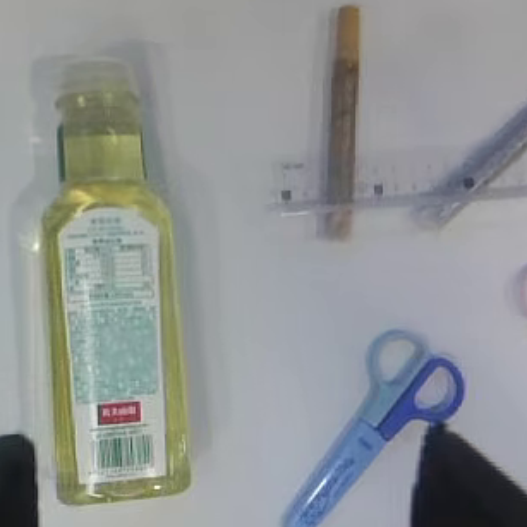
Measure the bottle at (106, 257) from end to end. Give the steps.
Physical size ≈ 19.8 cm
Endpoints: (90, 60), (126, 500)
Size in pixels = √((126 − 90)² + (500 − 60)²) = 441 px
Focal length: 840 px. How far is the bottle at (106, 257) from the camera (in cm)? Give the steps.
Depth = focal length × physical size ÷ size in pixels = 840 × 19.8 ÷ 441 = 37.7 cm
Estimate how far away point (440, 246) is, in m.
0.46
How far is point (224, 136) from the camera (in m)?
0.45
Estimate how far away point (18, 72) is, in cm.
43.5
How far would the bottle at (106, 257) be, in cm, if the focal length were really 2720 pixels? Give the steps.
Depth = focal length × physical size ÷ size in pixels = 2720 × 19.8 ÷ 441 = 122.1 cm
